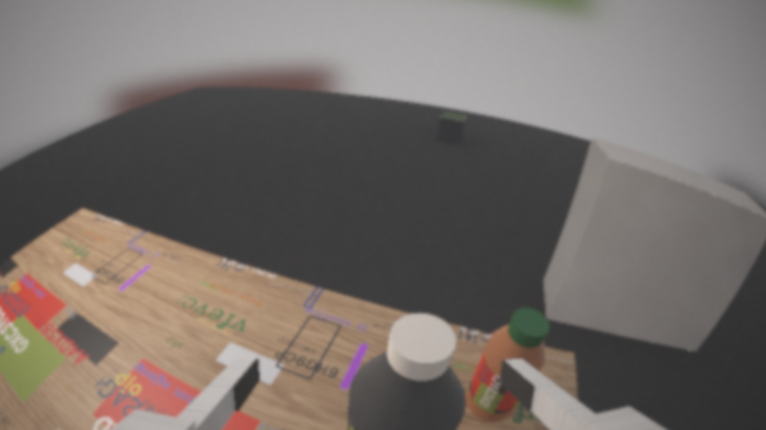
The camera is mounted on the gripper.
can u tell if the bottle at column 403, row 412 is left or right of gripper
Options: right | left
right

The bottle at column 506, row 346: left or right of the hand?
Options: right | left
right

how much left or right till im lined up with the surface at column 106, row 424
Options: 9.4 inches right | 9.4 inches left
9.4 inches left

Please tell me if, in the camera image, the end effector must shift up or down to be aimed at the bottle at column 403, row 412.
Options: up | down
down

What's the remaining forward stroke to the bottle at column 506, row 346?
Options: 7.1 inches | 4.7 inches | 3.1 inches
4.7 inches

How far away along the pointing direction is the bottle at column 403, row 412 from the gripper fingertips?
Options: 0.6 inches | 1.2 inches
1.2 inches

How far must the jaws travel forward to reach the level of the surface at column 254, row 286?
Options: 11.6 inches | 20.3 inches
11.6 inches

